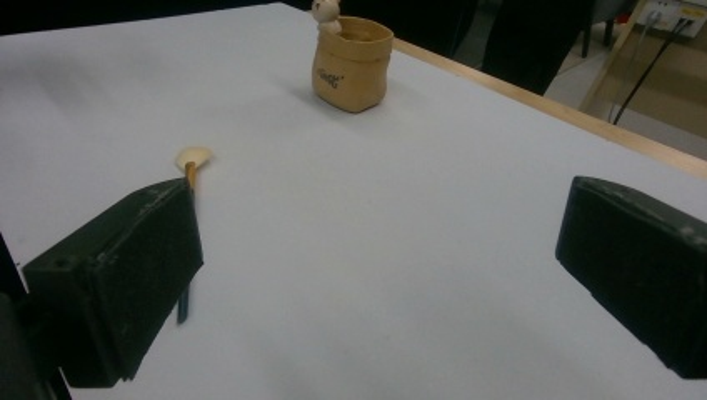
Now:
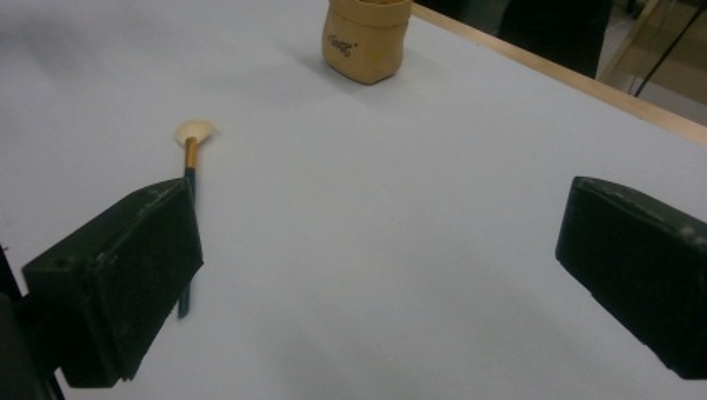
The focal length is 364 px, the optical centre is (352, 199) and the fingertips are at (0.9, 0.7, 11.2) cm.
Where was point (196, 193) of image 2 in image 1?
[195, 212]
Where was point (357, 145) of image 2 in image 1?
[345, 167]
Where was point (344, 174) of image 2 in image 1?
[332, 193]
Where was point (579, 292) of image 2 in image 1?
[572, 302]
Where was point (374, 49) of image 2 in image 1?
[359, 81]
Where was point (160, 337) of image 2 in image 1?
[160, 337]
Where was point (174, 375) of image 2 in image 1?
[172, 376]
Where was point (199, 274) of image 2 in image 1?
[198, 277]
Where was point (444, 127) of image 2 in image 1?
[425, 150]
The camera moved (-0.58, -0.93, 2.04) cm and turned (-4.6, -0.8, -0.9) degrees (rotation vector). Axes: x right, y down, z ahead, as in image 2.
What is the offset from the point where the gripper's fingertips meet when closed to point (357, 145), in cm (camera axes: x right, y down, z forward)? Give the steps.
Match in image 1: (345, 167)
Lens distortion: small
Without the rotation = (345, 167) rotated by (4.6, 0.8, 0.9) degrees = (351, 137)
Parallax in y = 137 - 145 = -8 px, too small to triangulate
Estimated depth ~ 29.5 cm
Right of the camera = (x - centre x) * depth / focal length = (357 - 352) * 29.5 / 364 = 0.4 cm
Down from the camera = (y - centre y) * depth / focal length = (145 - 199) * 29.5 / 364 = -4.4 cm
Offset = (right, down, depth) - fingertips = (0.4, -4.4, 29.5) - (0.9, 0.7, 11.2) = (-0.5, -5.1, 18.3) cm
Is that point where the fingertips would close? no
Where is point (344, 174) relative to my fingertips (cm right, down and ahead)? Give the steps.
Match in image 1: (332, 193)
Lens distortion: small, but the parallax is too slight for a reliable depth
Estimated depth ~ 27.0 cm
Right of the camera = (x - centre x) * depth / focal length = (344 - 352) * 27.0 / 364 = -0.6 cm
Down from the camera = (y - centre y) * depth / focal length = (174 - 199) * 27.0 / 364 = -1.9 cm
Offset = (right, down, depth) - fingertips = (-0.6, -1.9, 27.0) - (0.9, 0.7, 11.2) = (-1.5, -2.6, 15.8) cm
Is that point where the fingertips would close? no
